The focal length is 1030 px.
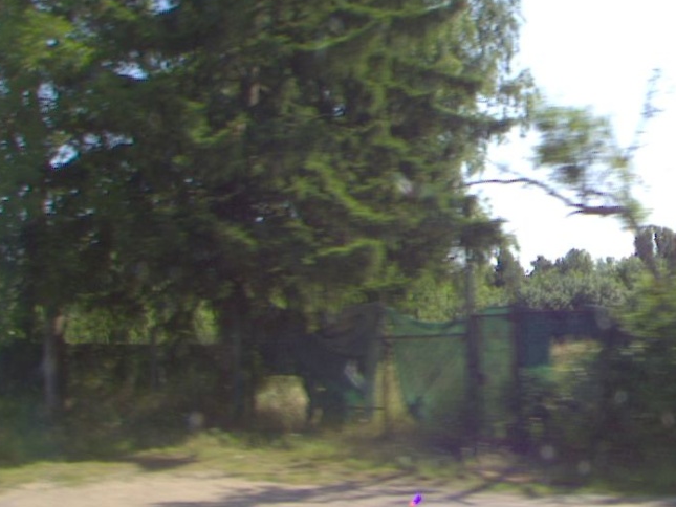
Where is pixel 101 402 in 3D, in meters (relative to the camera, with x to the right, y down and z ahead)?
(-4.10, 2.57, 19.01)

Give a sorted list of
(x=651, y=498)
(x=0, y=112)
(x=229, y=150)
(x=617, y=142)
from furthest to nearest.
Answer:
(x=0, y=112) > (x=229, y=150) > (x=617, y=142) > (x=651, y=498)

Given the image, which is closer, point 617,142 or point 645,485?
point 645,485

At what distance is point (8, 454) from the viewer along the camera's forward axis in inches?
606

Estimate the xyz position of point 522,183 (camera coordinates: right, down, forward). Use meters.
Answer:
(2.81, -1.03, 15.51)

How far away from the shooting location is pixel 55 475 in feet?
44.5

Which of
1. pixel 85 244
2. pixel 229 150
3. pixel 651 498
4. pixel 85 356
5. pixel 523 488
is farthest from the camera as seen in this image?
pixel 85 356

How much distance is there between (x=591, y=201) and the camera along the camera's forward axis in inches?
552

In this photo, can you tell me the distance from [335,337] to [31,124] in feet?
19.3

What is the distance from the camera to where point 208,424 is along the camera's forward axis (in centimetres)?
1828

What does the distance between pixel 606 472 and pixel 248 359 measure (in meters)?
8.22

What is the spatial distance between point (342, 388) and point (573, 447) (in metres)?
4.80

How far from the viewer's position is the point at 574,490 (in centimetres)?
1146

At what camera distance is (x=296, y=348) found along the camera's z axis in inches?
701

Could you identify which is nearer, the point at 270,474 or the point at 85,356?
the point at 270,474

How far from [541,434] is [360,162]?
337 inches

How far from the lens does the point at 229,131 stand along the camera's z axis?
15927 millimetres

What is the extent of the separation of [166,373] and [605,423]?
28.0 feet

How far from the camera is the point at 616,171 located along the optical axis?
13994mm

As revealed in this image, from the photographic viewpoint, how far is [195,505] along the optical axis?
449 inches

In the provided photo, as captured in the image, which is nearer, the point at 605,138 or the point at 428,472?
the point at 428,472

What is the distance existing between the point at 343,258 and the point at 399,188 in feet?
9.15

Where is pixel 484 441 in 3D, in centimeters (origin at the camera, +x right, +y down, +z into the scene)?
(210, 258, 1447)
